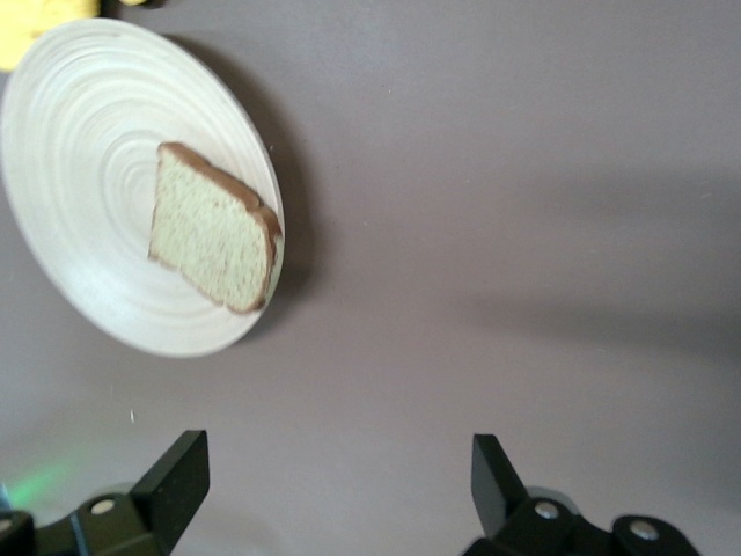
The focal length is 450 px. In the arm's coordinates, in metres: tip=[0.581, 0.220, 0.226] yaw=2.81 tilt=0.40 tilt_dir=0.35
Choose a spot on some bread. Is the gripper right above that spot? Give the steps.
Bread: pixel (214, 234)
Spot straight below the gripper: (444, 256)
Offset right in the picture ~ -0.186 m
Offset up in the picture ~ 0.017 m
Picture right, in the arm's axes = (cos(yaw), sin(yaw)) = (cos(2.81), sin(2.81)) = (-0.946, 0.326)
Picture up, in the arm's axes = (-sin(yaw), cos(yaw)) = (-0.326, -0.946)
Move = offset right * picture right + offset up * picture up = -0.186 * (-0.946, 0.326) + 0.017 * (-0.326, -0.946) = (0.170, -0.077) m
Goal = tip + move = (0.581, 0.220) + (0.170, -0.077) = (0.751, 0.143) m
Distance to move = sqrt(0.170**2 + (-0.077)**2) = 0.187 m
Lined up (within 0.02 m)? 0.187 >= 0.02, so no
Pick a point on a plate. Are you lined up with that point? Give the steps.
Plate: pixel (101, 89)
Spot straight below the gripper: (444, 256)
Offset right in the picture ~ -0.299 m
Offset up in the picture ~ 0.133 m
Picture right, in the arm's axes = (cos(yaw), sin(yaw)) = (cos(2.81), sin(2.81)) = (-0.946, 0.326)
Picture up, in the arm's axes = (-sin(yaw), cos(yaw)) = (-0.326, -0.946)
Move = offset right * picture right + offset up * picture up = -0.299 * (-0.946, 0.326) + 0.133 * (-0.326, -0.946) = (0.239, -0.223) m
Goal = tip + move = (0.581, 0.220) + (0.239, -0.223) = (0.820, -0.003) m
Distance to move = sqrt(0.239**2 + (-0.223)**2) = 0.327 m
Lined up (within 0.02 m)? 0.327 >= 0.02, so no
